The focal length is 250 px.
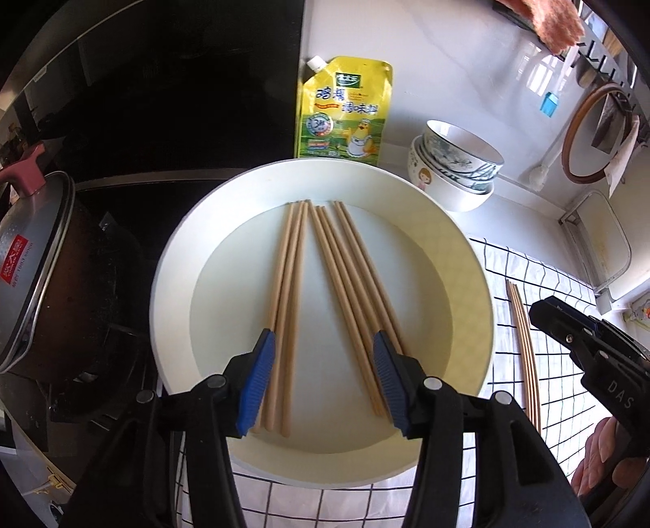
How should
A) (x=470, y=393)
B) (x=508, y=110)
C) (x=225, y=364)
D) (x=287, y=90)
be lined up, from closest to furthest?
(x=470, y=393) < (x=225, y=364) < (x=287, y=90) < (x=508, y=110)

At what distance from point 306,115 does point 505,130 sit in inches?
13.28

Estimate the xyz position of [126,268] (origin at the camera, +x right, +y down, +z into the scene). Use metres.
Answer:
(-0.209, -0.004, 0.200)

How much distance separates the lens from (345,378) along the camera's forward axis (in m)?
0.20

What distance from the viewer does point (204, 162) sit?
12.08 inches

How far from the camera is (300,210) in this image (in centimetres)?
26.9

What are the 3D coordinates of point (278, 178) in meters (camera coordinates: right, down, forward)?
(-0.048, -0.098, 0.244)

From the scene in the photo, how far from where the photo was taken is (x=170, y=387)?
0.413 feet

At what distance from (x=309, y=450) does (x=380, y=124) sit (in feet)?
1.31

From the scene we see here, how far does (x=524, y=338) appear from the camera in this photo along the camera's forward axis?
0.840 ft

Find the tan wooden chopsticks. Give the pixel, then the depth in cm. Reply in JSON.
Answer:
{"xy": [345, 284], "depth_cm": 23.7}

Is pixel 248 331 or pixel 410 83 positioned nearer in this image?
pixel 248 331

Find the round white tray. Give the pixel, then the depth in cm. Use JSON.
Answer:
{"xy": [178, 260], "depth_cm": 18.8}

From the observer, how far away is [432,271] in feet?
0.86

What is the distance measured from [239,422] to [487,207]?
483mm

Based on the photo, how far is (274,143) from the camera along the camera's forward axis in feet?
0.94

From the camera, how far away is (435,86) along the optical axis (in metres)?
0.26

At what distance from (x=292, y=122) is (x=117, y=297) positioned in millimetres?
271

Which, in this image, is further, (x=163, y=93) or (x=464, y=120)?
(x=464, y=120)
